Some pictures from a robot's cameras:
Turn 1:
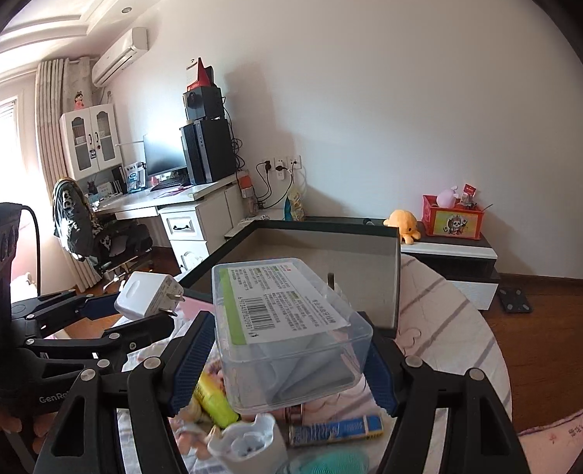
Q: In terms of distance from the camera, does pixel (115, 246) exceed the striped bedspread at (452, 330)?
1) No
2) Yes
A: 2
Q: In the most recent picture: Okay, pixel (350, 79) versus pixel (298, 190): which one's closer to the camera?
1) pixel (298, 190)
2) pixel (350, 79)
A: 2
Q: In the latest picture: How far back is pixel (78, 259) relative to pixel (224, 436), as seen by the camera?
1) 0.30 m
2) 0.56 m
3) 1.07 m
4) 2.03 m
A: 3
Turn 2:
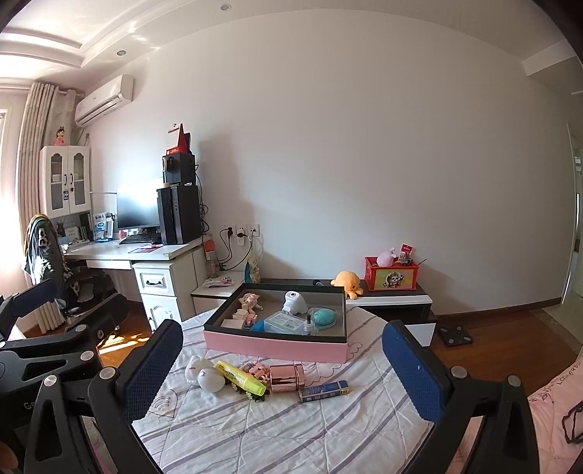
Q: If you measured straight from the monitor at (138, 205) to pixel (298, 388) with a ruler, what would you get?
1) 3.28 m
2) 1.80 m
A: 2
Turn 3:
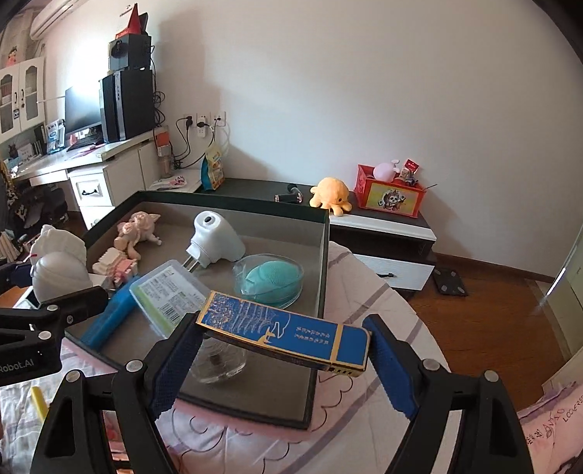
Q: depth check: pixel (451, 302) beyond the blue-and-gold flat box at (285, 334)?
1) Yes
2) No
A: 1
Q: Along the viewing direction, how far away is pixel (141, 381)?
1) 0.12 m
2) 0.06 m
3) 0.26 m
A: 2
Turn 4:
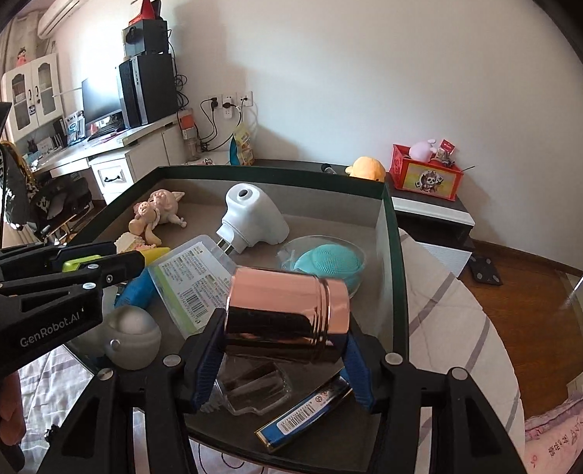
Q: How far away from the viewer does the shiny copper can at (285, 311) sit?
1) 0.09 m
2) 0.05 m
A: 1
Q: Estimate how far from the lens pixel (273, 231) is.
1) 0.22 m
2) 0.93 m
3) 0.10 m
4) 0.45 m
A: 1
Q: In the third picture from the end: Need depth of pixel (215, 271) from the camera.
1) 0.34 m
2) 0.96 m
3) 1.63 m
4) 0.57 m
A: 3
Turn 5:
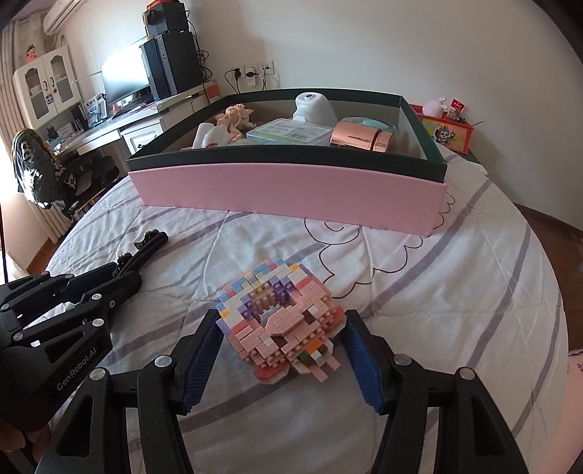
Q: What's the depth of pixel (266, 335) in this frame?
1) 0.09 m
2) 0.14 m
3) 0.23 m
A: 1
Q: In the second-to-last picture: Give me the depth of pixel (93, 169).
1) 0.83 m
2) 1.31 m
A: 1
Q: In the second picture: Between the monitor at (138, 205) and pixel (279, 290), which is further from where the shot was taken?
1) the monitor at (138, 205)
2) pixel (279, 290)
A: 1
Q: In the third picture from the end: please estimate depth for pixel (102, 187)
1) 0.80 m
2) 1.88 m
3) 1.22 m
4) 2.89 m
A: 1
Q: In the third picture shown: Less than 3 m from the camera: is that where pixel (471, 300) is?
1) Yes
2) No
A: 1
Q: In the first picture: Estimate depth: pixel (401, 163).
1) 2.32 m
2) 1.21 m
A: 2
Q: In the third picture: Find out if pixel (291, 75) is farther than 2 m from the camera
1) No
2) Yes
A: 1
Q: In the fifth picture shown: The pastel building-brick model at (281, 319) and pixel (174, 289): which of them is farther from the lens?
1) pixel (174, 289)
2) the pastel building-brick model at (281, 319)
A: 1
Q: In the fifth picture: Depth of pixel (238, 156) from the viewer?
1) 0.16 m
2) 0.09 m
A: 1
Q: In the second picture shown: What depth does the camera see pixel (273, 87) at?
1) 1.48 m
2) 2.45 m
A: 1
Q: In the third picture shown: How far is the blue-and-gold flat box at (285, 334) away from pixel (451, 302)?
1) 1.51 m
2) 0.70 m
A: 1
